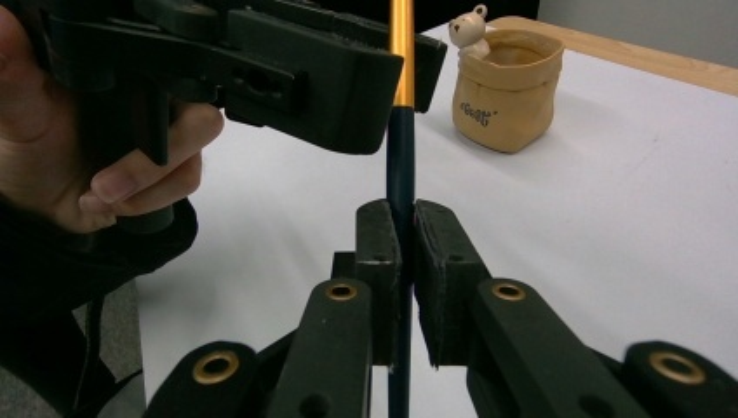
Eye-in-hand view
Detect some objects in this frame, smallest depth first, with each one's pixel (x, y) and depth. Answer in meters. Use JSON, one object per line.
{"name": "small bear figurine", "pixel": [465, 30], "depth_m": 0.281}
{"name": "beige sack-shaped pot", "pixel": [503, 98], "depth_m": 0.283}

